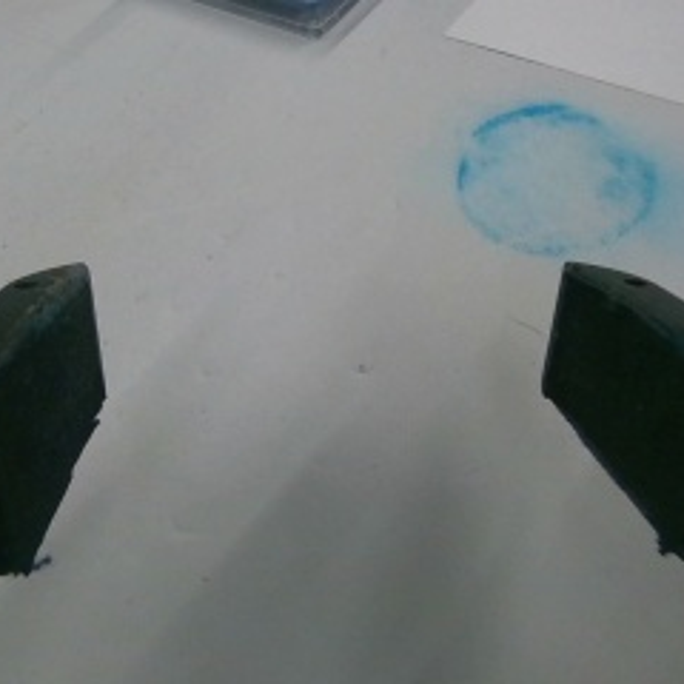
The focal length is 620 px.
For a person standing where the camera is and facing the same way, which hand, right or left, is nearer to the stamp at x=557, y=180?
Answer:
right
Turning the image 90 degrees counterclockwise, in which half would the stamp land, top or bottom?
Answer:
top
